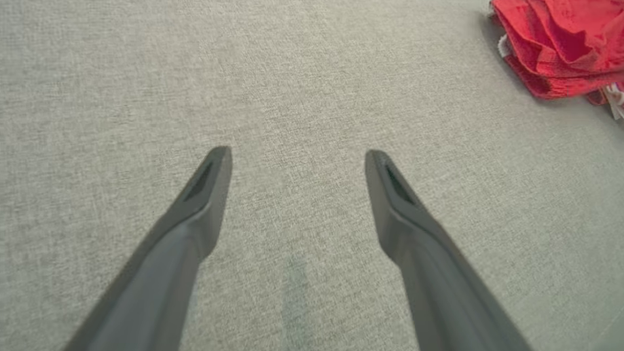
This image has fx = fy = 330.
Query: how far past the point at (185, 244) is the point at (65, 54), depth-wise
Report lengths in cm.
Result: Approx. 8.4 cm
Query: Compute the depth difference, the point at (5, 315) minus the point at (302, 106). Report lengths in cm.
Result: Approx. -9.0 cm
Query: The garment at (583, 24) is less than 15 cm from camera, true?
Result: No
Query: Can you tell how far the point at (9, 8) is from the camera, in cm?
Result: Approx. 15.6 cm
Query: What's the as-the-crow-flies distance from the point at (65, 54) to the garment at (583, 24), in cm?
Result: Approx. 39.6 cm
